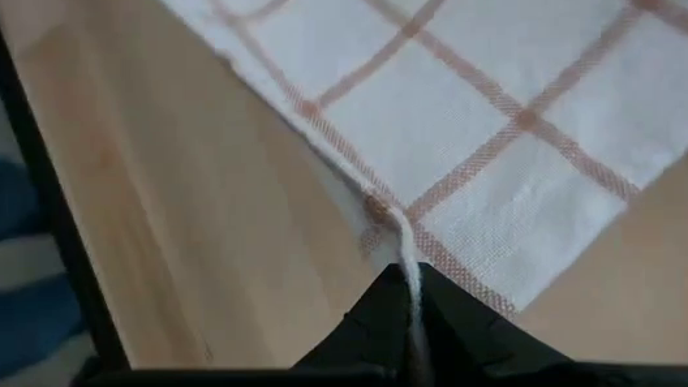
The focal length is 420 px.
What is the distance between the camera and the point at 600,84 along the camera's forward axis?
180mm

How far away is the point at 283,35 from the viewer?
22.4cm

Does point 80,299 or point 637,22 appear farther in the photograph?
point 80,299

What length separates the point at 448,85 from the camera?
196 mm

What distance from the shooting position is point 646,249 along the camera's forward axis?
0.174m

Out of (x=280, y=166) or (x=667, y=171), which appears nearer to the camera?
(x=667, y=171)

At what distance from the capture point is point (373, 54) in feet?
0.687

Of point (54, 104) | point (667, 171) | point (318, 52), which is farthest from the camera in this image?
point (54, 104)

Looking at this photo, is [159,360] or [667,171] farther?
[159,360]

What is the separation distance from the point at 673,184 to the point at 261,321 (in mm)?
210

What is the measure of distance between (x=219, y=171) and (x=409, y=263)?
167 millimetres

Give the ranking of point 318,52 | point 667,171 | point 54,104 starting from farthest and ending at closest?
point 54,104 → point 318,52 → point 667,171

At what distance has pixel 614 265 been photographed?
178mm

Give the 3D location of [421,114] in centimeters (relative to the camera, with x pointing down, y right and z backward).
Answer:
(-3.7, 3.6, -19.7)

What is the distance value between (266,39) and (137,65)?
86 mm

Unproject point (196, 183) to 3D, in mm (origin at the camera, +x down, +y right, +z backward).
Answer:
(-6, -83, -245)

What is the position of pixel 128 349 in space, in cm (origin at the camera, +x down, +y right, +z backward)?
(9.6, -13.1, -26.1)

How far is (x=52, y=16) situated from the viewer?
27.6 cm

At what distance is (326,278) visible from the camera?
8.69 inches

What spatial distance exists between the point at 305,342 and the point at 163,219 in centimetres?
10.9

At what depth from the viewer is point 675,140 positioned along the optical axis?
0.558 feet

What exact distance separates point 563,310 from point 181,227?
0.206m
